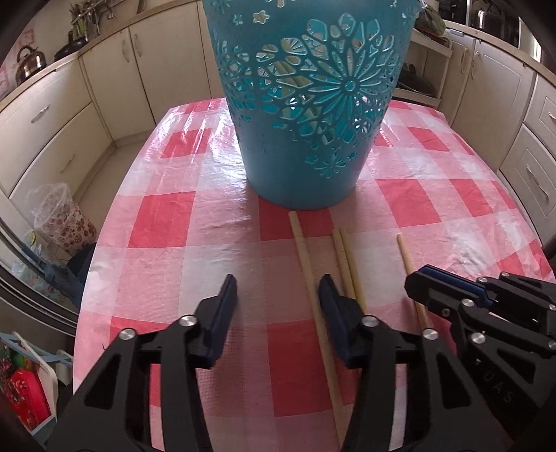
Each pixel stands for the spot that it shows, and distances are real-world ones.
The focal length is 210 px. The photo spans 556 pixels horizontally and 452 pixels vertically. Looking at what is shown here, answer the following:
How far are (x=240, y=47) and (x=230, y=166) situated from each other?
0.129 m

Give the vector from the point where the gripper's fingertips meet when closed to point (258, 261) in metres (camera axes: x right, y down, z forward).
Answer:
(-0.012, -0.011, 0.008)

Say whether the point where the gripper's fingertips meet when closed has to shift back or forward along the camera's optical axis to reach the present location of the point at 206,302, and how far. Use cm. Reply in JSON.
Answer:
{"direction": "back", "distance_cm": 3.7}

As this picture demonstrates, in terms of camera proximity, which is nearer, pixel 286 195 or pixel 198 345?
pixel 198 345

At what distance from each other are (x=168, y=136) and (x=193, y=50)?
2.871ft

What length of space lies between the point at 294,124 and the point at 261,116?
1.8 cm

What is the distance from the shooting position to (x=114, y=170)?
932mm

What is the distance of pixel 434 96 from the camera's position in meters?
0.652

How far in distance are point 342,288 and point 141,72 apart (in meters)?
1.250

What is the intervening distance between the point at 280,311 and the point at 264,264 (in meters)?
0.033

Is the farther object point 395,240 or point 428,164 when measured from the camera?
point 428,164

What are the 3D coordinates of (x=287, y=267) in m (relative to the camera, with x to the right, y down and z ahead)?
(0.007, 0.027, 0.136)

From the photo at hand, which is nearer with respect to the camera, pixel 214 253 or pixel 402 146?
pixel 214 253

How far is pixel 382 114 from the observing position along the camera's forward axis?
10.9cm

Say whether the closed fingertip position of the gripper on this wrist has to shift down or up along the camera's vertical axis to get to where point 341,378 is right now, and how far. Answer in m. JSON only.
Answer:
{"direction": "down", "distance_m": 0.049}

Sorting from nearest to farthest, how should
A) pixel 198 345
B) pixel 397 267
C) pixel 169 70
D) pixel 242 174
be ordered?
pixel 198 345
pixel 397 267
pixel 242 174
pixel 169 70

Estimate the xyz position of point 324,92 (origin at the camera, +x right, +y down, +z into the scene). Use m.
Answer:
(0.022, -0.062, 0.084)

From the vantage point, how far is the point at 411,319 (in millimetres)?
110

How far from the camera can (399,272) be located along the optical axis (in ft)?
0.429

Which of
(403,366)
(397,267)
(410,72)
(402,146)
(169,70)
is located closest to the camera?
(403,366)

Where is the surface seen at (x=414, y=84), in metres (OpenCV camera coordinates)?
(0.624, -0.644, 0.662)

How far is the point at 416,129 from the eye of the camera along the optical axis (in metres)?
0.249

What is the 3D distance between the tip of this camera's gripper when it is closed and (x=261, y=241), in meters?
0.032

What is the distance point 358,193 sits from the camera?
175 millimetres

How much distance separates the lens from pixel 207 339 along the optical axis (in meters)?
0.071

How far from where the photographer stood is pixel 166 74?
76.7cm
